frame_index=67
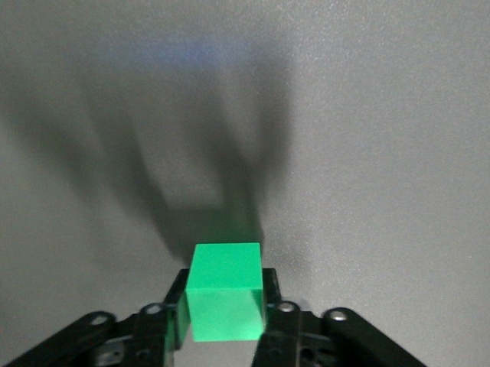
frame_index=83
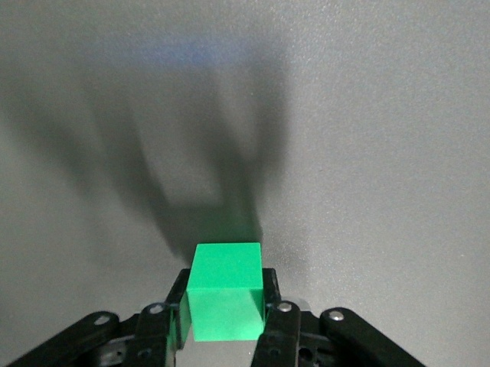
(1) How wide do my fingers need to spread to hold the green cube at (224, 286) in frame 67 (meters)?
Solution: 0.034 meters
